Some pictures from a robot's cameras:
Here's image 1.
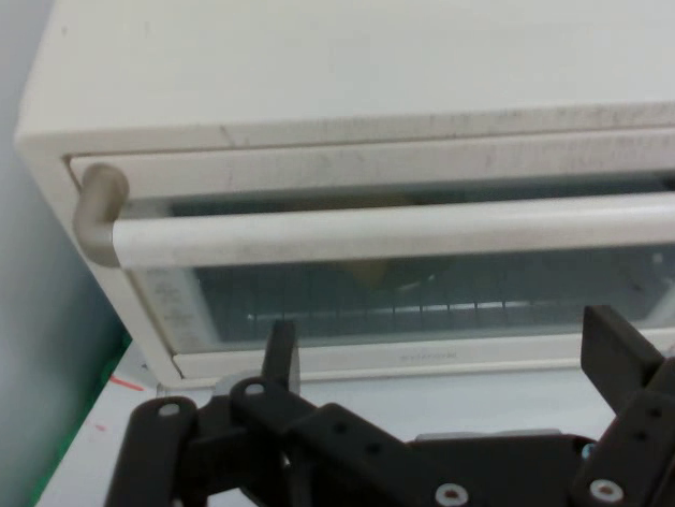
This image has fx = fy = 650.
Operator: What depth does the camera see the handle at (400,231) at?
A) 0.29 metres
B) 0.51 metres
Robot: A
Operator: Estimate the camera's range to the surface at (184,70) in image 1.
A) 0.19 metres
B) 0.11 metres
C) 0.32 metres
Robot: C
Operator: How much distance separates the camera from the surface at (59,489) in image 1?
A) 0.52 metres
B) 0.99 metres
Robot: A
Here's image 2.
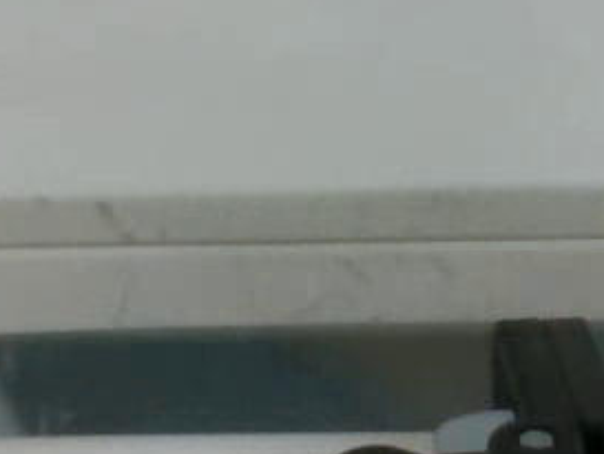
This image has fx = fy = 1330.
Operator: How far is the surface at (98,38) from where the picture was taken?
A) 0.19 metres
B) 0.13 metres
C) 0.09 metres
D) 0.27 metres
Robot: D
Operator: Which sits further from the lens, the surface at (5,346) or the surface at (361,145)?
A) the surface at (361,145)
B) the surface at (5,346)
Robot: B
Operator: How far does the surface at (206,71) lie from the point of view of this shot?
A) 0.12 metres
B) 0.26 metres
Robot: B
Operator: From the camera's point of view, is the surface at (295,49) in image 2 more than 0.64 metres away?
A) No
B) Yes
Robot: A
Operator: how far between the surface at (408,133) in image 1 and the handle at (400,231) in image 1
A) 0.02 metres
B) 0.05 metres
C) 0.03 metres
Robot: B
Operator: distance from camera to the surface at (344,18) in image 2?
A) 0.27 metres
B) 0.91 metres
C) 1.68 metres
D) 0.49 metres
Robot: A
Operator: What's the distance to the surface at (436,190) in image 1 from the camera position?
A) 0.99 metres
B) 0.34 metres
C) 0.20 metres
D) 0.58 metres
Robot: B
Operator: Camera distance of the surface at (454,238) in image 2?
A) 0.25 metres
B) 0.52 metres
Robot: A
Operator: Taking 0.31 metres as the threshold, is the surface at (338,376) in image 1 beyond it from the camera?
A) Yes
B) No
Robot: A
